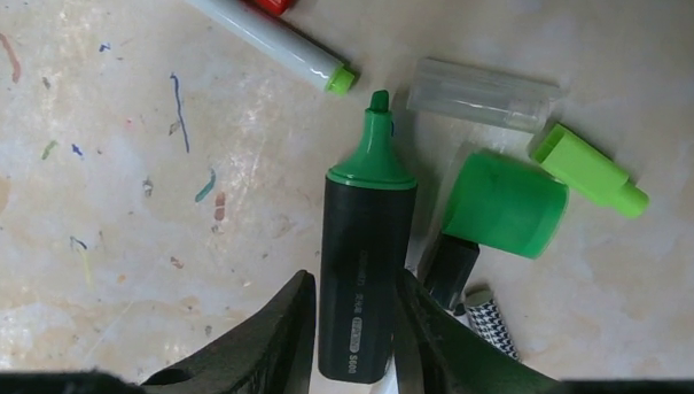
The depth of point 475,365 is 7.7 centimetres.
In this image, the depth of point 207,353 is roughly 8.6 centimetres.
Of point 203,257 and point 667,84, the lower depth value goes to point 667,84.
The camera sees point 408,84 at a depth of 14.9 centimetres.
